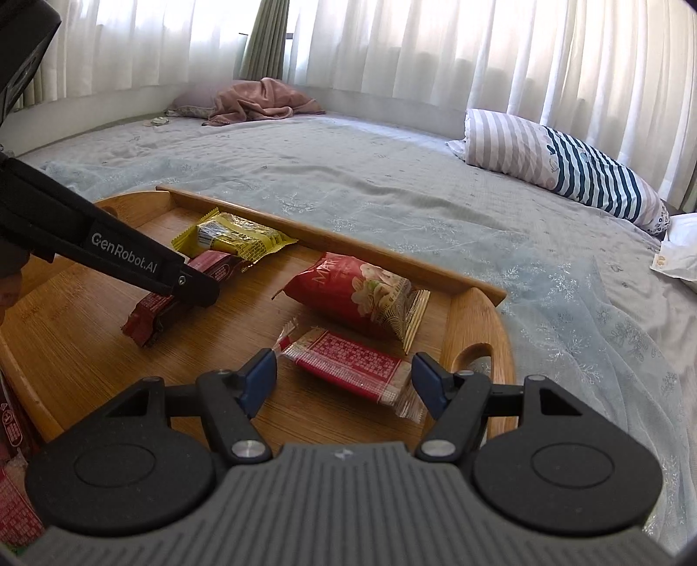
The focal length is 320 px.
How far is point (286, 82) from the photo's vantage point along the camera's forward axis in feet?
4.800

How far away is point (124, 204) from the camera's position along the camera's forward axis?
262 mm

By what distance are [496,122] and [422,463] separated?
1.143 metres

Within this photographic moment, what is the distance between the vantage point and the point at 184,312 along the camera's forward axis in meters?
0.183

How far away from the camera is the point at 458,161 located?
88.6 cm

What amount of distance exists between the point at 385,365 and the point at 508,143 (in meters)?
0.955

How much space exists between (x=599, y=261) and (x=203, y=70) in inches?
59.61

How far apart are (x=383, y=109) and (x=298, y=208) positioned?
1.289 m

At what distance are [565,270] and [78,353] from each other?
0.401 m

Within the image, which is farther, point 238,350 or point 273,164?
point 273,164

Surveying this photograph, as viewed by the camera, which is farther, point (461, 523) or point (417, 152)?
point (417, 152)

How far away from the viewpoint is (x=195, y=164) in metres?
0.410

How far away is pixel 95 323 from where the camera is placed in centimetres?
16.4

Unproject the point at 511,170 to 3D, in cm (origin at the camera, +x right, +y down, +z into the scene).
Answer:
(50.1, -32.6, 85.9)

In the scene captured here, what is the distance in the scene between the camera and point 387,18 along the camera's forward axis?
1.154 metres

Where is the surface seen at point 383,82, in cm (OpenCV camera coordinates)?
(17.7, -92.7, 133.0)

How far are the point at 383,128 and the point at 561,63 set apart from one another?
88.0 centimetres

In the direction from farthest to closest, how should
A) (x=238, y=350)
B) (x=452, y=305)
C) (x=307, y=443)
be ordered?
(x=452, y=305)
(x=238, y=350)
(x=307, y=443)

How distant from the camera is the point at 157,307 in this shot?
161 millimetres

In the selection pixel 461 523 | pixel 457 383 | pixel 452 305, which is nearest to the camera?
pixel 461 523

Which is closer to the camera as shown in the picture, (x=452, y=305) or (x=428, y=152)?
(x=452, y=305)

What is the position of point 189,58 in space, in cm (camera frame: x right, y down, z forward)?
(-64.6, -91.1, 100.0)

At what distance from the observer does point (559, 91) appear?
100.6 cm
